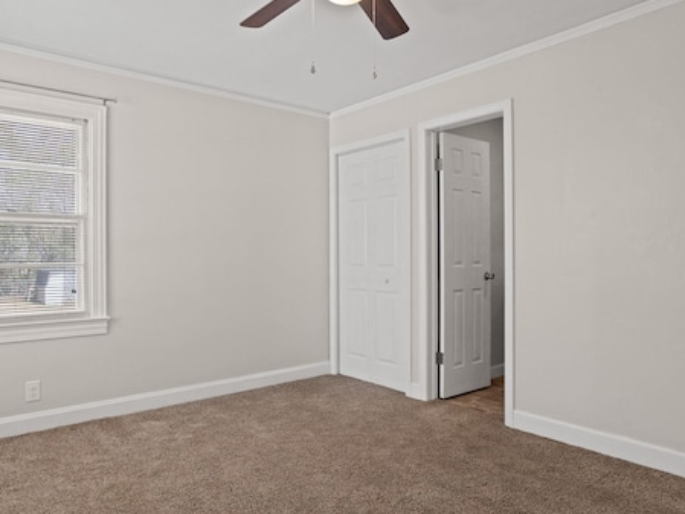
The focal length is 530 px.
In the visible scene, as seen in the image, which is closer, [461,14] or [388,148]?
[461,14]

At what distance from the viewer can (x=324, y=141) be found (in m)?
4.99

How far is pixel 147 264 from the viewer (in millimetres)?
3841

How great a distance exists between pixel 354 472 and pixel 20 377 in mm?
2229

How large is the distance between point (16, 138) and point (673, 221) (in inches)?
154

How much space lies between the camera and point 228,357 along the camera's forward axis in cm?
429

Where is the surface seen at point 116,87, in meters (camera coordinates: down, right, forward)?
(-1.22, -1.62, 3.69)

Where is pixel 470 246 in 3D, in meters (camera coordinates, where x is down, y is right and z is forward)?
(-0.09, 1.06, 4.46)

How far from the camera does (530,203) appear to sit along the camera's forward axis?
351 cm

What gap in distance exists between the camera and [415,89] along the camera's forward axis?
4.20m

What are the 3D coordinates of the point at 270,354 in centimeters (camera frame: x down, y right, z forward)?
(85, -63, 458)

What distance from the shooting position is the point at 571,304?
3.29m

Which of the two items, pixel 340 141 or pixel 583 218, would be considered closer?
pixel 583 218

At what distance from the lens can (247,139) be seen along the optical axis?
442cm

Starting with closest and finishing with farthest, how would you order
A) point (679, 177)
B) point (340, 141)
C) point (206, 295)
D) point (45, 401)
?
1. point (679, 177)
2. point (45, 401)
3. point (206, 295)
4. point (340, 141)

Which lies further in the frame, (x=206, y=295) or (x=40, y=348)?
(x=206, y=295)

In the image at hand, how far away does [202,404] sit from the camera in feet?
13.0

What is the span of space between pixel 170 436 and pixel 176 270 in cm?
128

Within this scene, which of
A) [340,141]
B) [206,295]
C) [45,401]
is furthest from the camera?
[340,141]

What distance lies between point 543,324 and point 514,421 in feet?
2.25

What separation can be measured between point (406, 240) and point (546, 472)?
203cm

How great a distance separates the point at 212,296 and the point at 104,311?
0.86 meters

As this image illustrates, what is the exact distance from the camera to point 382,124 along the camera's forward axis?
450cm
